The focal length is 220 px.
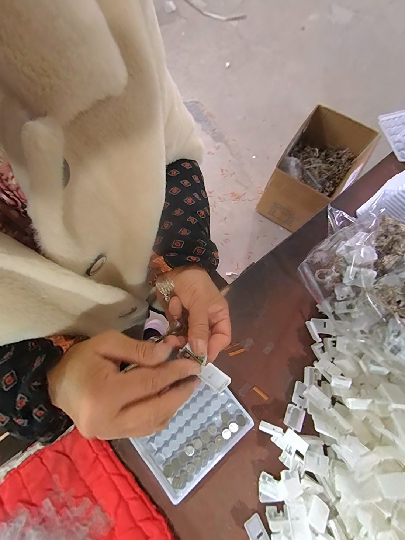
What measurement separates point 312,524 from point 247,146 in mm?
1354

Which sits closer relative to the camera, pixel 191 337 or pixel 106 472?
pixel 191 337

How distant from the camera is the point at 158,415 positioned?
7.28 inches

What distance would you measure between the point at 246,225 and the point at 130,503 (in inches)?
41.93

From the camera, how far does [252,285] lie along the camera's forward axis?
328 millimetres

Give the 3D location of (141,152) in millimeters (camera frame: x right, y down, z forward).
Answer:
(-52, -101, 192)

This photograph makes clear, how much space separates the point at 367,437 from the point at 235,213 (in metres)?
1.04

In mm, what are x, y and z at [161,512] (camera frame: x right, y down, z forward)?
(-49, 288, 264)

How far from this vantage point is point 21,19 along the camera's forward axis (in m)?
0.10

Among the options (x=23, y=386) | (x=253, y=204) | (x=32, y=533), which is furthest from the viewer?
(x=253, y=204)

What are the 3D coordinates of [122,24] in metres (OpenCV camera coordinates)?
(-0.053, -0.164, 0.148)

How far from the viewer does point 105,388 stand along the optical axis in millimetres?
174

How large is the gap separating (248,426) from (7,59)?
0.38 meters

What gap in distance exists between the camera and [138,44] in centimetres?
15.7

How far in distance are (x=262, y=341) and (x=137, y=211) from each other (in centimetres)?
23.4

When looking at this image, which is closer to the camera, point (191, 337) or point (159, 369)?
point (159, 369)

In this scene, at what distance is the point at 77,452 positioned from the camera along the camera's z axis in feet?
0.90

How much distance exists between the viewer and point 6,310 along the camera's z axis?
0.17 m

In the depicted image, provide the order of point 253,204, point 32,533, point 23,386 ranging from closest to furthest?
1. point 23,386
2. point 32,533
3. point 253,204

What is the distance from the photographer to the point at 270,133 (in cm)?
129.1

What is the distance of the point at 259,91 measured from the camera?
52.25 inches

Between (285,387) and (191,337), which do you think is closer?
(191,337)

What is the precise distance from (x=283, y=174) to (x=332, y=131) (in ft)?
1.29
